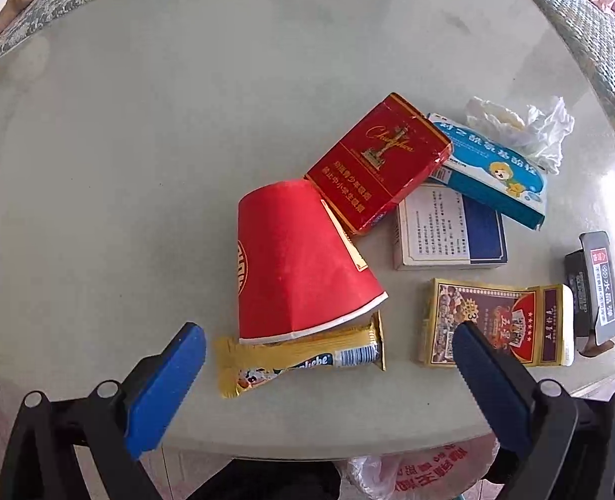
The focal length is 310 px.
### Camera distance of the red paper cup at [295, 265]? In centimetres, please.
about 16.1 centimetres

### At what distance from the camera does the blue-and-white box at [445, 234] appear? In centimetres, please.
about 19.2 centimetres

### At what distance from the camera does the red cigarette pack at [376, 165] appear? In centimetres, please.
about 18.4 centimetres

### Find the distance between the gold-and-red card box at [501, 321] and the camera. In centimetres, please.
about 17.7 centimetres

### Judging from the image, how far is the gold snack wrapper at [295, 359] from the blue-and-white box at [445, 234]? In centimetres, please.
about 12.6 centimetres

### Which has the larger depth value, the pale table at [131, 150] or the gold snack wrapper at [295, 359]?
the pale table

### How far off is point [153, 193] from whoever took this picture? In centimetres, please.
about 22.9 centimetres

### How far away from the viewer does the light blue medicine box at [491, 169] sit? In centimetres, please.
about 18.2 centimetres

